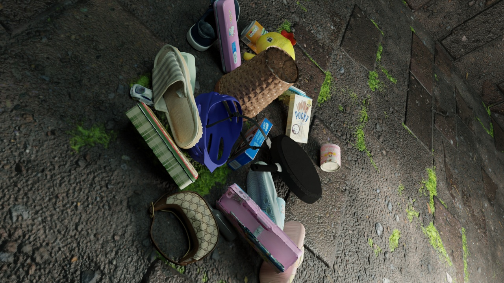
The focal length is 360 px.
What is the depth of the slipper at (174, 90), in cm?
84.1
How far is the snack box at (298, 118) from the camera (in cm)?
117.8
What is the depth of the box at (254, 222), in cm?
83.9
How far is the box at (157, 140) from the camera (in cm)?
80.3
